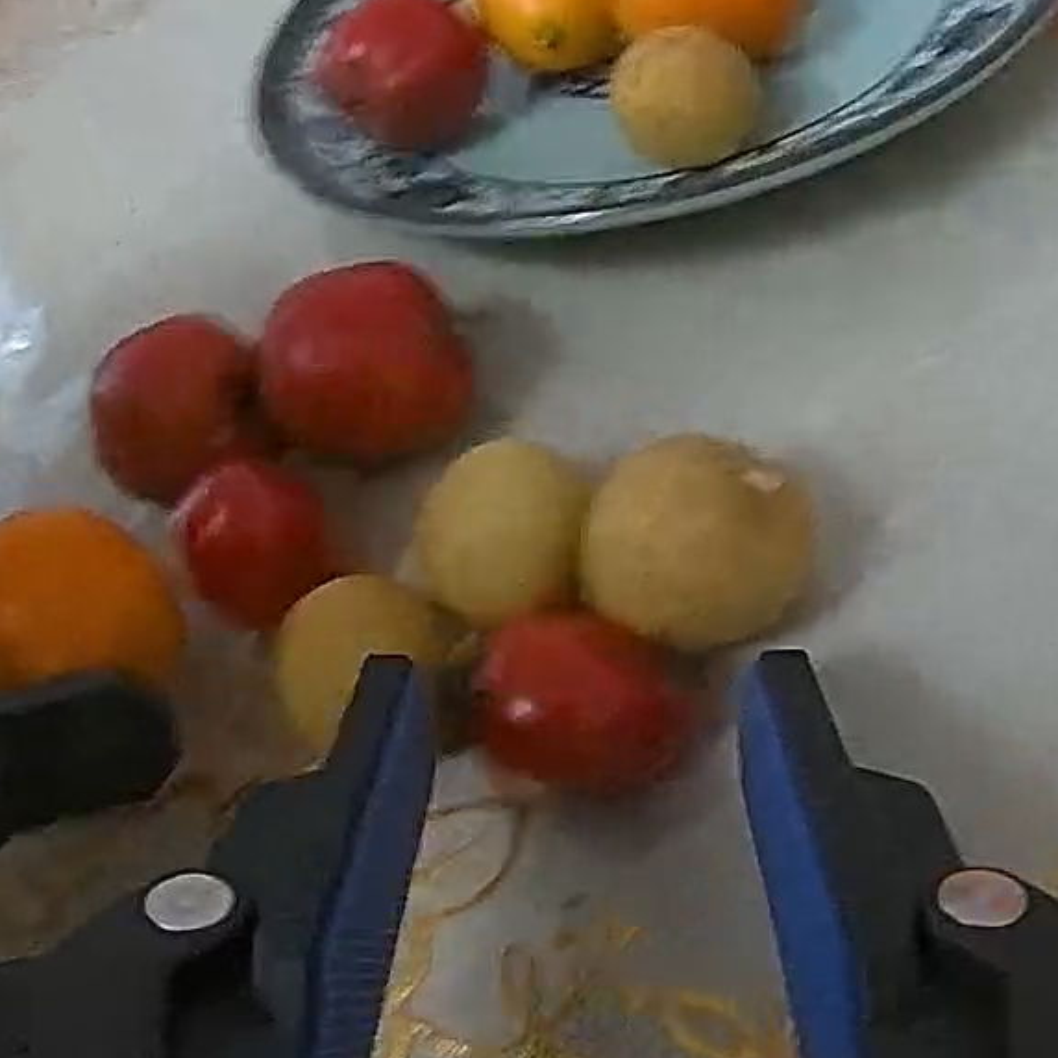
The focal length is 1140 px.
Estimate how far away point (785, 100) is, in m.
0.20
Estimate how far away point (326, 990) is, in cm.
7.1
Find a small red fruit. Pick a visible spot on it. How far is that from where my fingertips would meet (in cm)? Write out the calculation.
Where the fingertips would meet: at (603, 708), depth ~ 12.9 cm
Small red fruit: at (592, 698), depth ~ 12.0 cm
Forward = object depth - fingertip depth = 12.0 - 12.9 = -0.9 cm
Right of the fingertips ~ -0.1 cm
Down from the fingertips ~ -0.4 cm
Straight-line distance = sqrt(forward**2 + right**2 + down**2) = sqrt((-0.9)**2 + (-0.1)**2 + (-0.4)**2) = 1.0 cm
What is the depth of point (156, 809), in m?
0.15
